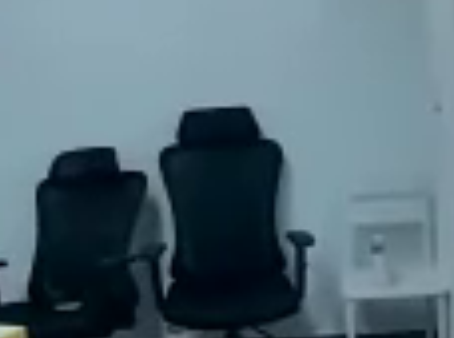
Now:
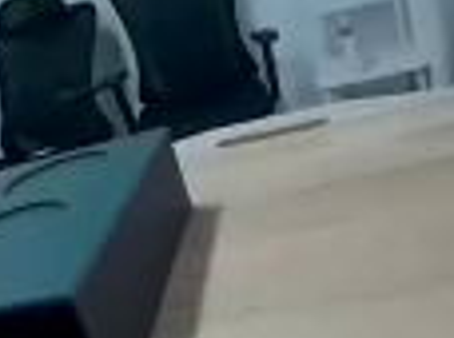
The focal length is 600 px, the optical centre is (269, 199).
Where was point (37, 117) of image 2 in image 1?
[70, 270]
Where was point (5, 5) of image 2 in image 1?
[62, 158]
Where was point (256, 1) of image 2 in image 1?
[296, 202]
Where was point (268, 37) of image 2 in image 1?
[304, 240]
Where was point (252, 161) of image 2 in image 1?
out of view
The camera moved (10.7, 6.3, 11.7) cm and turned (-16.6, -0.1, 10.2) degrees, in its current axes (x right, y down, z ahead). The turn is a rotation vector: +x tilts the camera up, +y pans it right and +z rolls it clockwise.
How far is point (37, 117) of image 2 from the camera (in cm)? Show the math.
In image 1: (70, 270)
Lens distortion: too large to triangulate
Depth by eye ≈ 232.4 cm
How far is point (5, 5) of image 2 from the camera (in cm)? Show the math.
In image 1: (62, 158)
Lens distortion: too large to triangulate
Depth by eye ≈ 231.5 cm
